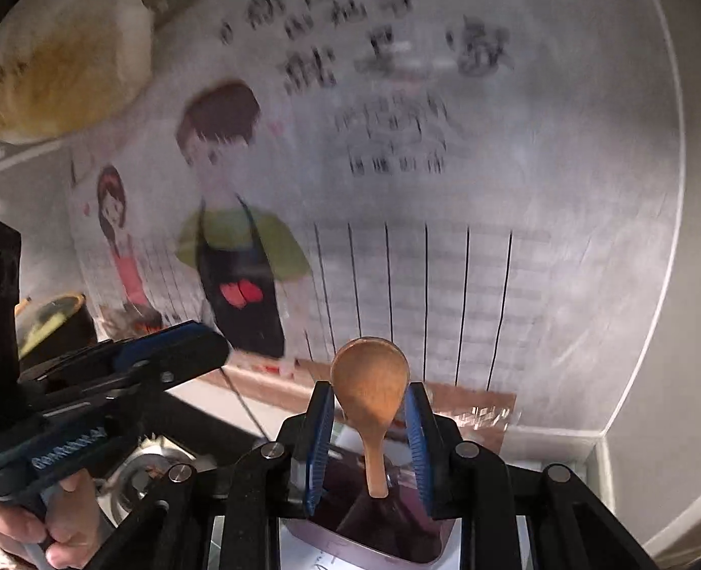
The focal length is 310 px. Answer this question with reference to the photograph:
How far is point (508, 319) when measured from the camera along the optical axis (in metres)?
0.293

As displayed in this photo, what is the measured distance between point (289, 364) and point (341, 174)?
29.5 cm

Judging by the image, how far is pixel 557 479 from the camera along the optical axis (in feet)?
0.177

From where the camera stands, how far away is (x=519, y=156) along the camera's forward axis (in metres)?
0.229

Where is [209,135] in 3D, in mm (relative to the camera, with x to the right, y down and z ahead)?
(-188, -201, 351)

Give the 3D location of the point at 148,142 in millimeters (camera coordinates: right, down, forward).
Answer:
(-341, -247, 405)

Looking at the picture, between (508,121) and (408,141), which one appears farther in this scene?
(408,141)

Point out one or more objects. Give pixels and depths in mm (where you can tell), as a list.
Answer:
- pale bag (62, 67)
- dark pot (51, 320)
- metal basin (138, 477): 318 mm
- wooden spoon (371, 386): 130 mm
- wall poster (421, 219): 291 mm
- pink utensil holder (396, 569): 195 mm

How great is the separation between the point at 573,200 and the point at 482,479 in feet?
0.867

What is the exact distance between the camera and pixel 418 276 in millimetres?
317

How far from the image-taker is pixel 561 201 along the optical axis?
0.227 meters

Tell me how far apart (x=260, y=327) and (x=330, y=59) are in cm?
37.1

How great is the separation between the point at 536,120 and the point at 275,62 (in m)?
0.273

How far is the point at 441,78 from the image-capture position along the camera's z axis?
22.7 centimetres

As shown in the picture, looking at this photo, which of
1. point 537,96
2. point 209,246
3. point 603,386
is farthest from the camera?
point 209,246

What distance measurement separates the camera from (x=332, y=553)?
25.3cm

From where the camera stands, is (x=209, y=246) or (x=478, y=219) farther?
(x=209, y=246)

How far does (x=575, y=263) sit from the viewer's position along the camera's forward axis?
24.0cm
